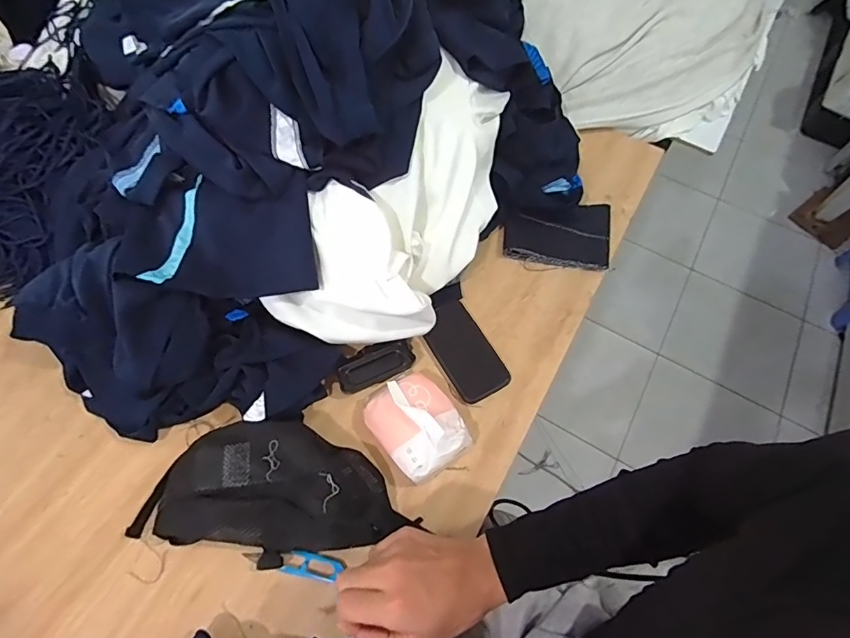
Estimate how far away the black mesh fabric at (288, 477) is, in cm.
56.9
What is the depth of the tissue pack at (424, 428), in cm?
61.7
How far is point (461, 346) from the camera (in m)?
0.68
